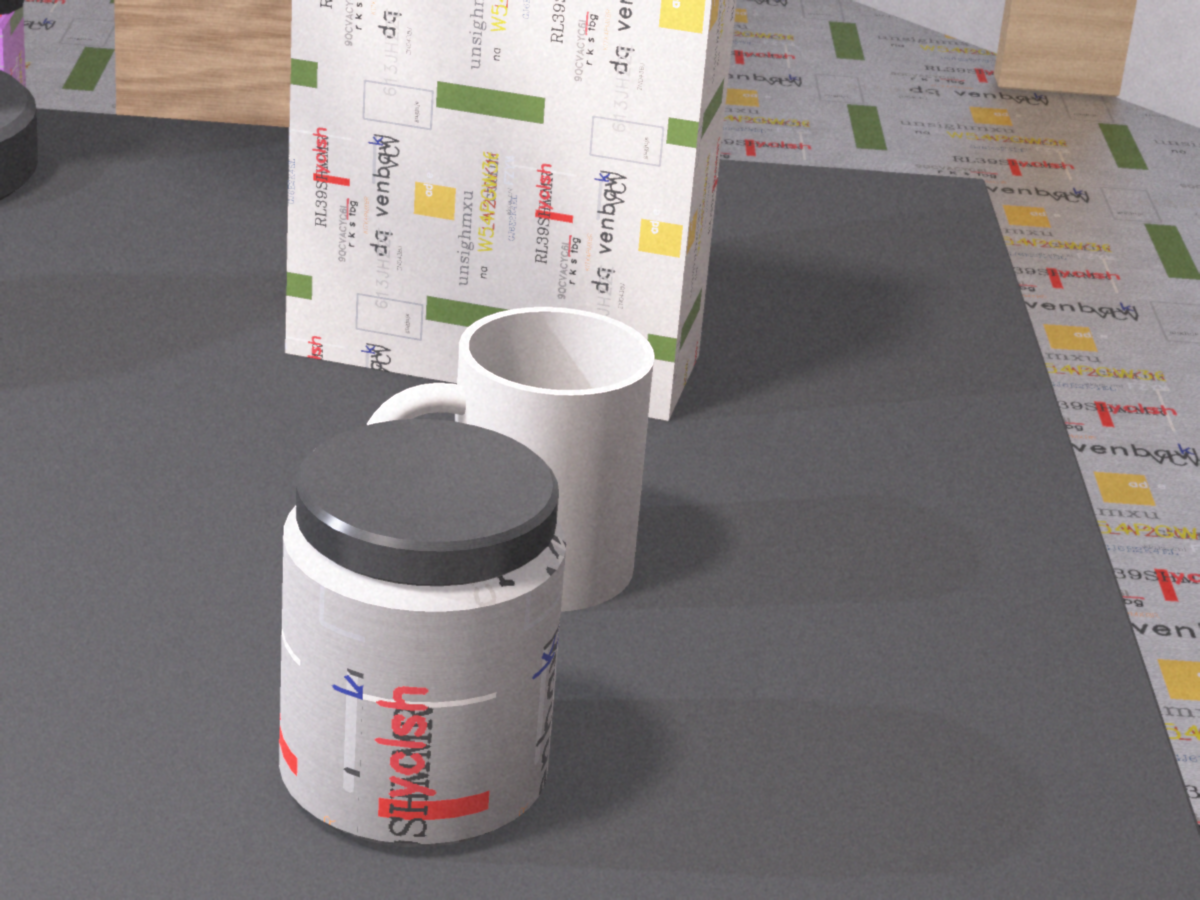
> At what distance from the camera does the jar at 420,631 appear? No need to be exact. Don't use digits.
seventy-two centimetres
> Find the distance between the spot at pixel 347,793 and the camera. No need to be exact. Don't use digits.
seventy-five centimetres
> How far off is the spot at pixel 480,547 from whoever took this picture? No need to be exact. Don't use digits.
seventy-two centimetres
